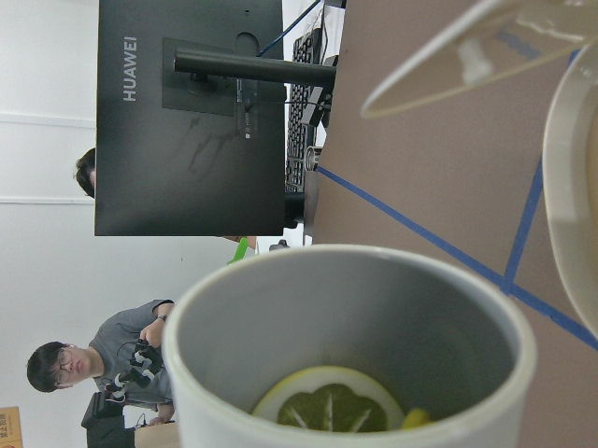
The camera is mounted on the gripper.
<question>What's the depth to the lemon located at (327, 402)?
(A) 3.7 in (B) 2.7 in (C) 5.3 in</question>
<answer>C</answer>
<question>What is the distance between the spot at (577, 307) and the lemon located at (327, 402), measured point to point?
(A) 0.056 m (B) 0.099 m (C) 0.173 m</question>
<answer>B</answer>
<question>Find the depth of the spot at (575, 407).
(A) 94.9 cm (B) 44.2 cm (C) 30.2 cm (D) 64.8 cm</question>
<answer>C</answer>
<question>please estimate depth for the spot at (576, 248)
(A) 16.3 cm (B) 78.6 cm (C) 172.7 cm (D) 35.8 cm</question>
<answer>A</answer>
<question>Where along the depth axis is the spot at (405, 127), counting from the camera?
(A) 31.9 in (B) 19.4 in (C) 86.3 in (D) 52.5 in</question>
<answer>B</answer>
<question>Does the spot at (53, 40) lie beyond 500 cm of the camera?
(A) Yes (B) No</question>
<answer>B</answer>
